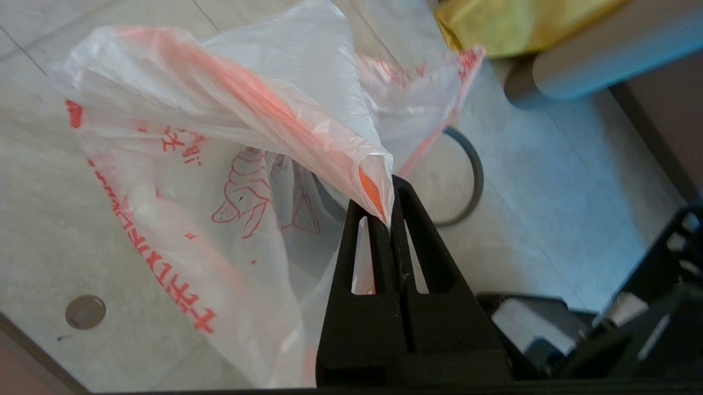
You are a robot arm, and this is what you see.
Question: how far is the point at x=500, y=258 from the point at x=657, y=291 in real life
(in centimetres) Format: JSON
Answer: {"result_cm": 44.0}

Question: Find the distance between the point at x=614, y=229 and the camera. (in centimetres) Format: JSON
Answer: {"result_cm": 101.3}

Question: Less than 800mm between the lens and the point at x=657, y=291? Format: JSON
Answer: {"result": true}

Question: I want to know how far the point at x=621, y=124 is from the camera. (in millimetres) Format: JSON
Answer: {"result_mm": 1075}

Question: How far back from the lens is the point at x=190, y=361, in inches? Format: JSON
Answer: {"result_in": 26.9}

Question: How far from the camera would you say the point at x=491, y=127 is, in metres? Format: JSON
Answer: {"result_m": 0.956}

